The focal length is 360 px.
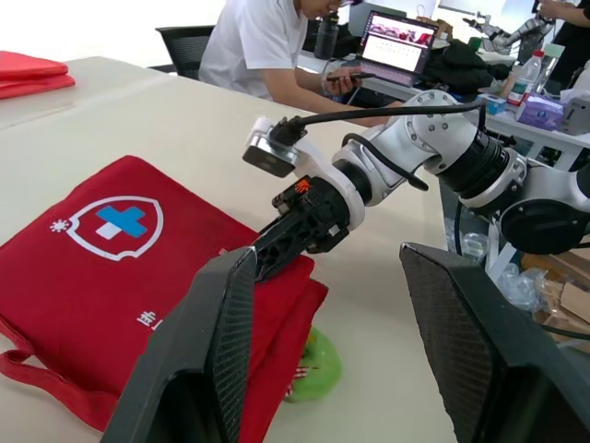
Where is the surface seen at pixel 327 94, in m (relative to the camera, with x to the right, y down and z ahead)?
(0.099, -0.405, 1.134)

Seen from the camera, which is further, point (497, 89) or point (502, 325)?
point (497, 89)

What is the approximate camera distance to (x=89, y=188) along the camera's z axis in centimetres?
26.4

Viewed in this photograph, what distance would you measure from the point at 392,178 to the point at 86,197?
9.31 inches

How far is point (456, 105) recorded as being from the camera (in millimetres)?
291

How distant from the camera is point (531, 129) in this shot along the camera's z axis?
1.24m

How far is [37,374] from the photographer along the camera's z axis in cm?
18.8

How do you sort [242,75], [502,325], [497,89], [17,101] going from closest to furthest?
[502,325], [17,101], [242,75], [497,89]

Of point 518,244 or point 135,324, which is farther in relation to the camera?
point 518,244

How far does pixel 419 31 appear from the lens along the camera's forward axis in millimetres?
1437

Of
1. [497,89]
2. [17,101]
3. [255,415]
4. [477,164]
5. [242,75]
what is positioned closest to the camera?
[255,415]

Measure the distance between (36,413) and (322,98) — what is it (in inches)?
35.35

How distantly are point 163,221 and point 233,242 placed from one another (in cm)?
5.3

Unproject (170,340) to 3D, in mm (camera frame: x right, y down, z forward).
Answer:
(-21, 20, 62)

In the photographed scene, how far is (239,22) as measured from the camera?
923 mm

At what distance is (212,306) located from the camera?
0.07 metres

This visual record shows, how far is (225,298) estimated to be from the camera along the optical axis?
0.229 ft

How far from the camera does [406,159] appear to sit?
1.013ft

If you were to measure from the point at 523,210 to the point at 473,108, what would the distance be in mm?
102

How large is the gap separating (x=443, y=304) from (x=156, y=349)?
56 mm

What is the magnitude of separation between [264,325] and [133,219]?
0.388ft

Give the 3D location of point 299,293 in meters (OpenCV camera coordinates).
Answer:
(0.002, 0.050, 0.263)

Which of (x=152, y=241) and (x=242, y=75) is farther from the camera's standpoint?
(x=242, y=75)
